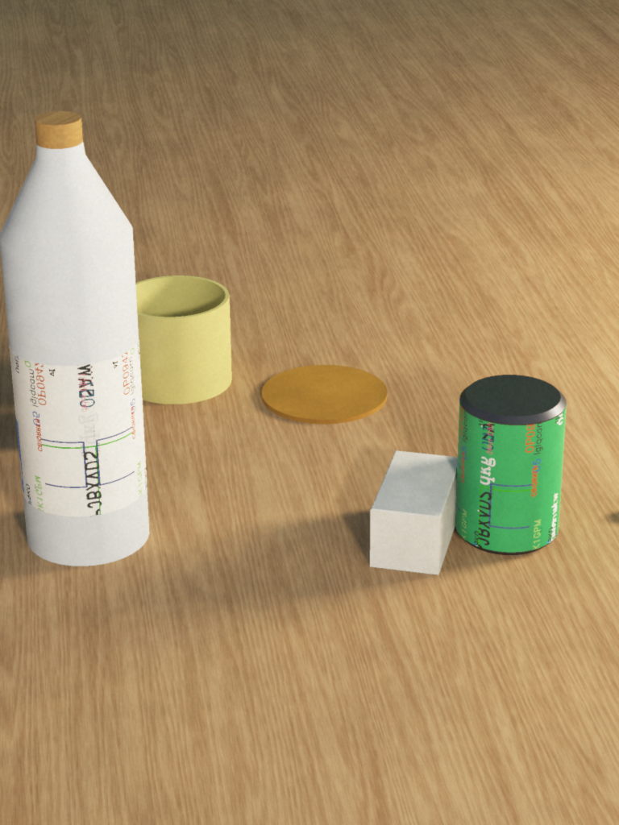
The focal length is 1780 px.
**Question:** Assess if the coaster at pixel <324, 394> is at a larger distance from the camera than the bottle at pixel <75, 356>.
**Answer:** yep

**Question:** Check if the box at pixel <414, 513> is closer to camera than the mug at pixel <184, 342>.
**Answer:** yep

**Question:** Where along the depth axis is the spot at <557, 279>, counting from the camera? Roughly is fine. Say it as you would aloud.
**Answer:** one hundred seventy-one centimetres

